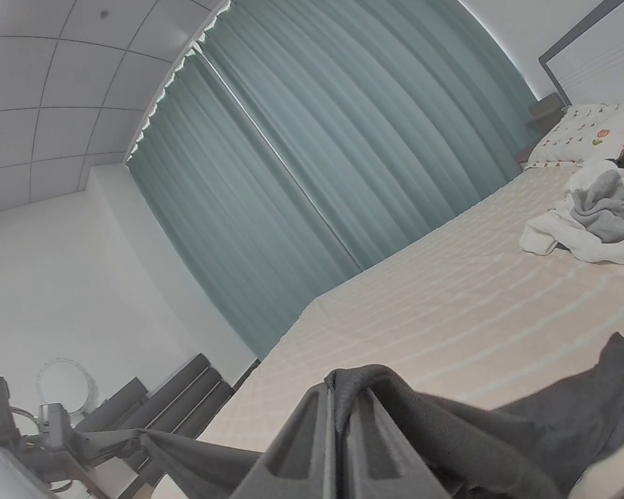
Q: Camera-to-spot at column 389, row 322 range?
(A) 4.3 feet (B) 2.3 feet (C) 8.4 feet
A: B
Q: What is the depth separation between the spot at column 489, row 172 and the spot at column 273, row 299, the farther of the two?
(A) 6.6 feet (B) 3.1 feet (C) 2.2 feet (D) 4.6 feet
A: B
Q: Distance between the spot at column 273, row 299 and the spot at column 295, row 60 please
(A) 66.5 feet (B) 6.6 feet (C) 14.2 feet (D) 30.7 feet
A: B
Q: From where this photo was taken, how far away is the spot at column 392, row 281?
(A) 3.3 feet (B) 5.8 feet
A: A
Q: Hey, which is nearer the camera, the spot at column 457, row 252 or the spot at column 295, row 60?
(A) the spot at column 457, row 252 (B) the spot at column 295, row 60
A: A
